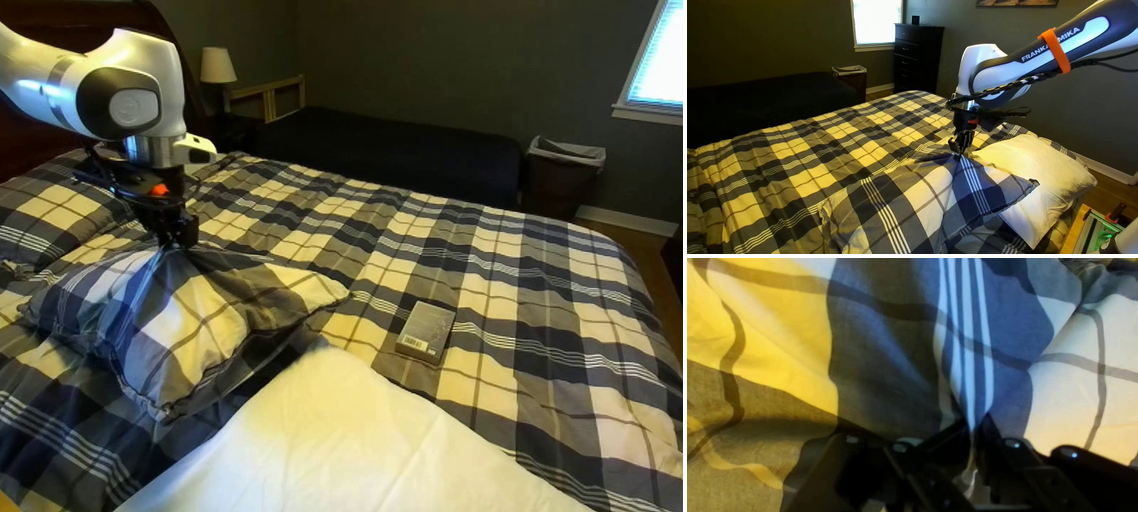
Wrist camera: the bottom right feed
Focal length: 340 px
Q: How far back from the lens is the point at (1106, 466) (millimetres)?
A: Approximately 113 millimetres.
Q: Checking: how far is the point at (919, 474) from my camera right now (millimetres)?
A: Approximately 104 millimetres.
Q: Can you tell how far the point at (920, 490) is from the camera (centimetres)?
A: Approximately 9.5 centimetres.
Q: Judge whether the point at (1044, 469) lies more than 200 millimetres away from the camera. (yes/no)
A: No.
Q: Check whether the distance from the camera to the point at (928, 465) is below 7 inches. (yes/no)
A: Yes.
